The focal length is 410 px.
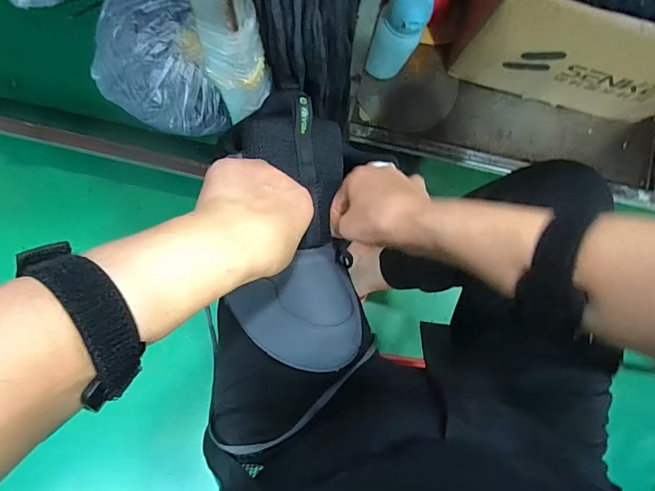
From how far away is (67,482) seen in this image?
0.772m

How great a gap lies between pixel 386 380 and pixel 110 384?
279mm

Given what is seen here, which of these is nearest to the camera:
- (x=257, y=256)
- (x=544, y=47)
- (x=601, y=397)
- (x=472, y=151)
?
(x=257, y=256)

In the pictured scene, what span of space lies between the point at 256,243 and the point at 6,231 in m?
0.877

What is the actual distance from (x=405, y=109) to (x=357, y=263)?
31.5 cm

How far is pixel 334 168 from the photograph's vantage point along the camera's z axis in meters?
0.383

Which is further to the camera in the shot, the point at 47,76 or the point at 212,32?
the point at 47,76

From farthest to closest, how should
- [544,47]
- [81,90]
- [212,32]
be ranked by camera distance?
[81,90]
[544,47]
[212,32]

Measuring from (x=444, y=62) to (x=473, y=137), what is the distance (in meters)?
0.152

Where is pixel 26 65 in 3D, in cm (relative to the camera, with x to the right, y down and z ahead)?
(-64.0, -38.2, 86.9)

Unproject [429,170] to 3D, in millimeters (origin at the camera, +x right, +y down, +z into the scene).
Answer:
(219, -160, 881)

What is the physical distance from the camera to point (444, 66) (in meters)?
0.791

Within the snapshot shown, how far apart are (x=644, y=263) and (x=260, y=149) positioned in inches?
11.20

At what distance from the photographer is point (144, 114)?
809 millimetres

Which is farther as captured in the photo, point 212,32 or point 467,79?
point 467,79

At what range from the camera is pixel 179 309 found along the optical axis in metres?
0.196

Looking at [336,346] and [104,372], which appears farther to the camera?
[336,346]

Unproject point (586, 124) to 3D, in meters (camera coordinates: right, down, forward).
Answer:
(0.506, -0.235, 0.810)

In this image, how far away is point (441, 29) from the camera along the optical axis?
0.796 m

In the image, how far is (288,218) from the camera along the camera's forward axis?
266 millimetres

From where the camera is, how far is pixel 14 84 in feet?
2.866

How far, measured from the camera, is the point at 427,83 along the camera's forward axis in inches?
31.22
